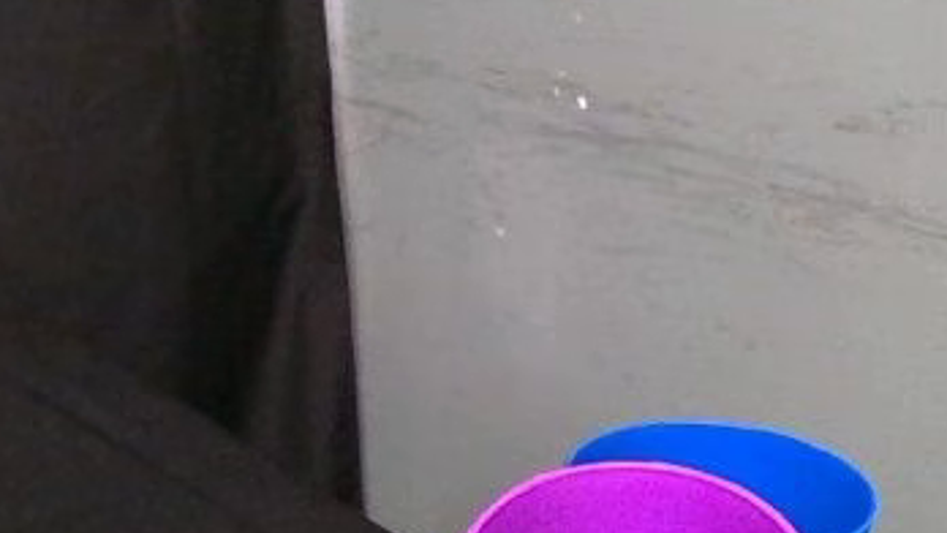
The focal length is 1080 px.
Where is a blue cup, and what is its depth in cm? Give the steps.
Location: (817, 488)
Endpoints: (625, 427), (871, 522)
Size in the image = √((871 − 625)² + (522 − 427)²) = 264 px
Real size ≈ 5.9 cm
Distance = focal length × real size ÷ size in the image = 1080 × 5.9 ÷ 264 = 24.1 cm
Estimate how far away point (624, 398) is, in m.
0.790
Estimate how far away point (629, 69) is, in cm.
73.3
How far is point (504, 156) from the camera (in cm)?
84.4
